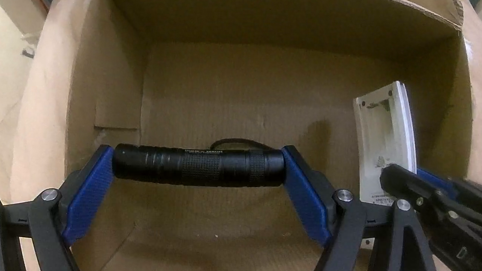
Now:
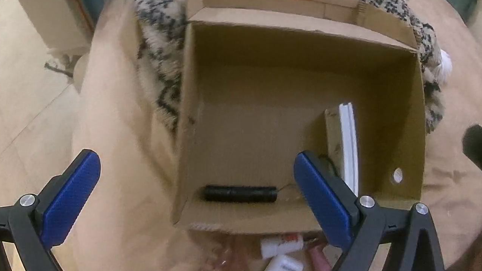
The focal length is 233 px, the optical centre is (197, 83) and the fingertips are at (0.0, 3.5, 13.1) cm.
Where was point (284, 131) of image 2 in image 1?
[272, 141]
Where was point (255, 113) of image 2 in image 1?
[227, 114]
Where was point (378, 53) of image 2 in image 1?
[408, 26]
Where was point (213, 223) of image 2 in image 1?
out of view
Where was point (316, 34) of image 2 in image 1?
out of view
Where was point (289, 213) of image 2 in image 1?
[281, 269]
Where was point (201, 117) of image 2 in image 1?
[148, 122]
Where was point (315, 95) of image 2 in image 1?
[320, 87]
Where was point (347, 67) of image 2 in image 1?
[366, 47]
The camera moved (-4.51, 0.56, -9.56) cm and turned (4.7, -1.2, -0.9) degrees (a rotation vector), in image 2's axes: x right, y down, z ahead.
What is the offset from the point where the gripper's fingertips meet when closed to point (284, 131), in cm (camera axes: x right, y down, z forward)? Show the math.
Same point in image 1: (272, 141)
Lens distortion: small
Without the rotation = (272, 141) rotated by (-4.7, 1.2, 0.9) degrees = (278, 164)
Disparity in y = 164 − 131 = 33 px
Pixels from centre = 164 − 83 = 81 px
Depth = (focal length × move down − pixels from centre × move ahead) / disparity = (233 × 0.56 − 81 × (-9.56)) / 33 = (130.48 − (-774.36)) / 33 = 904.84 / 33 = 27.4 cm
Right of the camera ≈ 11.0 cm
Down from the camera ≈ 6.1 cm
From the fingertips = (right, down, depth) − fingertips = (11.0, 6.1, 27.4) − (0.0, 3.5, 13.1) = (11.0, 2.6, 14.3) cm
Between the fingers? no
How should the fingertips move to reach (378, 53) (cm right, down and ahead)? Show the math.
Same point in image 1: (408, 26)
Lens distortion: too large to triangulate
Depth by eye ≈ 21.2 cm
Right of the camera ≈ 21.6 cm
Down from the camera ≈ -3.6 cm
From the fingertips = (right, down, depth) − fingertips = (21.6, -3.6, 21.2) − (0.0, 3.5, 13.1) = (21.6, -7.1, 8.1) cm
Between the fingers? no
